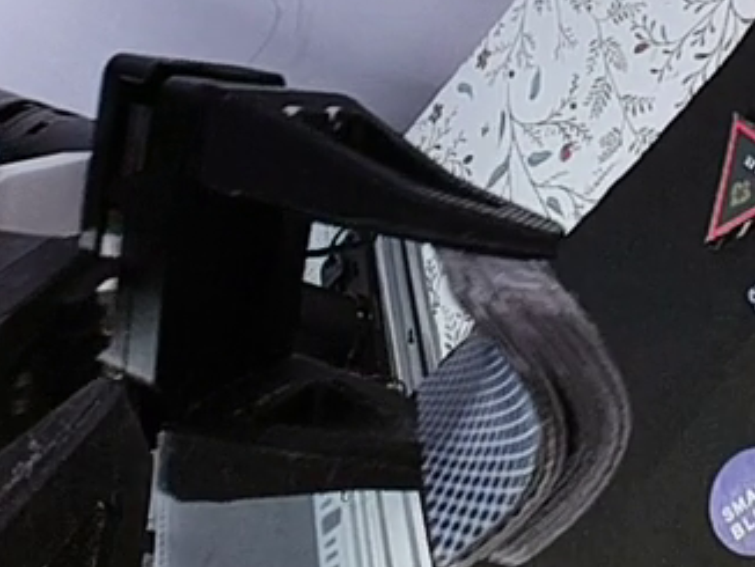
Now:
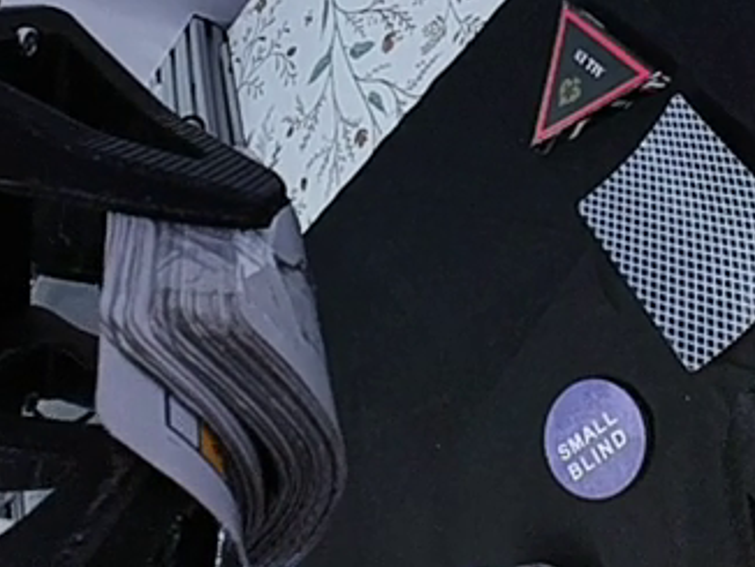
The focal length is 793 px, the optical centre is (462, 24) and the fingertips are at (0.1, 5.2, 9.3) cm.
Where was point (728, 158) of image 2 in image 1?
out of view
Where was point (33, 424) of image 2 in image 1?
[328, 436]
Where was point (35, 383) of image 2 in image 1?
[304, 417]
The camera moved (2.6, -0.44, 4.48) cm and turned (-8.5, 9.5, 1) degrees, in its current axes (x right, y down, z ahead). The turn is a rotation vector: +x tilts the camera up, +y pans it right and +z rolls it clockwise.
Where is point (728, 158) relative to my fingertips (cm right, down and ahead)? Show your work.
In image 1: out of view, so can't triangulate
Depth ≈ 26.5 cm
Right of the camera ≈ 9.3 cm
Down from the camera ≈ 4.7 cm
Offset = (right, down, depth) - fingertips = (9.3, 4.7, 26.5) - (0.1, 5.2, 9.3) = (9.2, -0.5, 17.2) cm
Is that point where the fingertips would close? no
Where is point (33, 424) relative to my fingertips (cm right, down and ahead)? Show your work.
In image 1: (328, 436)
Lens distortion: too large to triangulate
Depth ≈ 12.2 cm
Right of the camera ≈ -8.2 cm
Down from the camera ≈ 7.6 cm
Offset = (right, down, depth) - fingertips = (-8.2, 7.6, 12.2) - (0.1, 5.2, 9.3) = (-8.3, 2.4, 2.9) cm
Is that point where the fingertips would close? no
